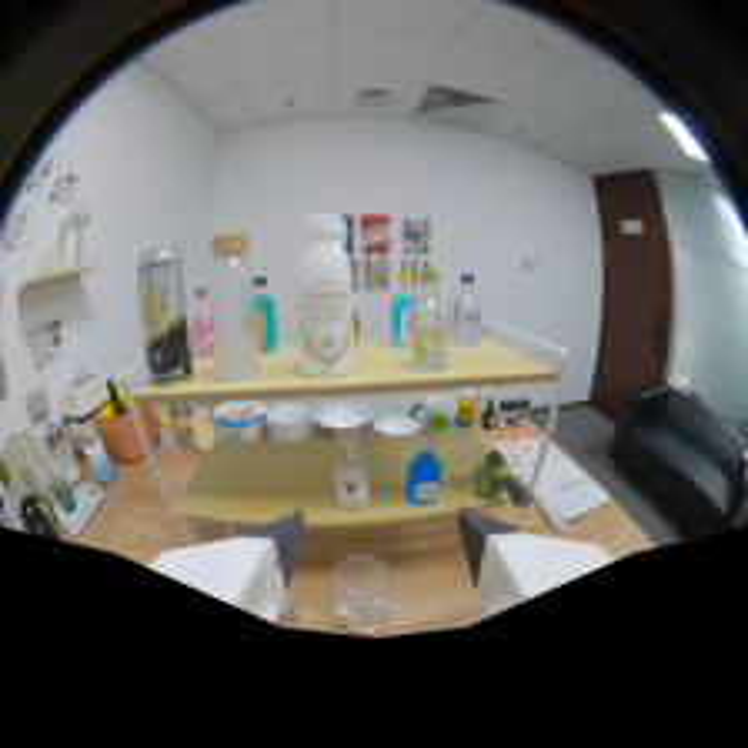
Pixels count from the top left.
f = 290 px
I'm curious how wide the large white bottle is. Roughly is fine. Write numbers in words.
forty-seven millimetres
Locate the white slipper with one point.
white slipper not visible
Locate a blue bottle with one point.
(425, 479)
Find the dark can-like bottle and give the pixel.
(161, 315)
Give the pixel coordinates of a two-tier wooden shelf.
(375, 379)
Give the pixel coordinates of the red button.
not in frame
